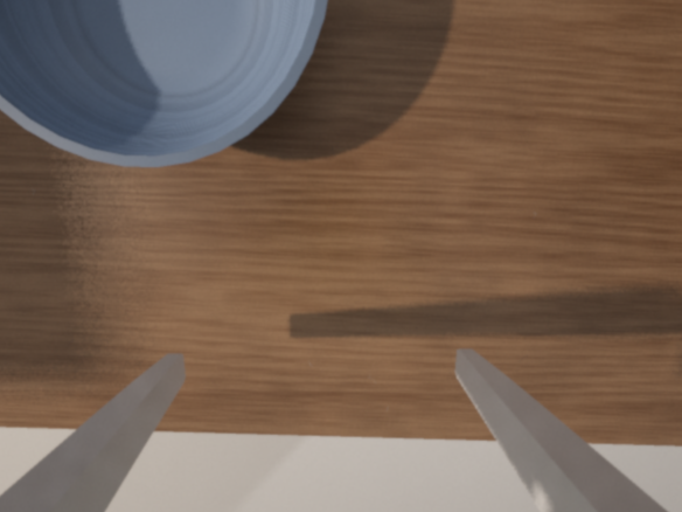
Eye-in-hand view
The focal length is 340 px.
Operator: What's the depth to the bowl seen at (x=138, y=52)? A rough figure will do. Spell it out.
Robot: Ten centimetres
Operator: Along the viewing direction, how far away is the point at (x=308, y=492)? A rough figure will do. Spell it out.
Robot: One hundred nineteen centimetres
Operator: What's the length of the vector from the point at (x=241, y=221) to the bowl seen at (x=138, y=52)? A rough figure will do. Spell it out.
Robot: Six centimetres
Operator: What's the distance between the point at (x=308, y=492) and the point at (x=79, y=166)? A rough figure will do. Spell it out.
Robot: One hundred thirty-eight centimetres
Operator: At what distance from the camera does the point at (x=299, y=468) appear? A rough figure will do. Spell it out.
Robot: One hundred seventeen centimetres
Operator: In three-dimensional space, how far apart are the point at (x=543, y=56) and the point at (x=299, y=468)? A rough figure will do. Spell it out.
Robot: One hundred thirty-three centimetres
